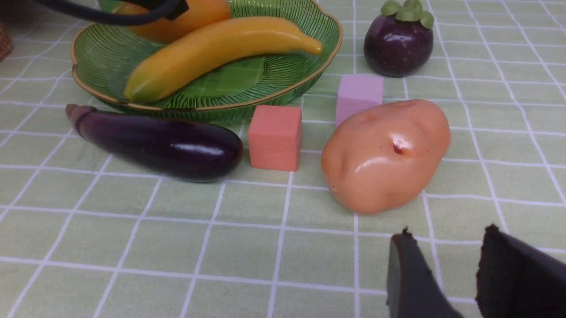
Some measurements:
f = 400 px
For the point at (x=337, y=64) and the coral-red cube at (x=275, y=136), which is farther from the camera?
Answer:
the point at (x=337, y=64)
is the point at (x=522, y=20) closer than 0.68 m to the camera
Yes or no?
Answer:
yes
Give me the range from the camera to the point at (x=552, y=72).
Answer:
38.0 cm
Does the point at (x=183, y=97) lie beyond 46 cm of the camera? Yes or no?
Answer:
no
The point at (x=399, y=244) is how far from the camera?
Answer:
10.1 cm
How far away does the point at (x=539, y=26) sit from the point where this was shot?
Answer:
44.6 cm
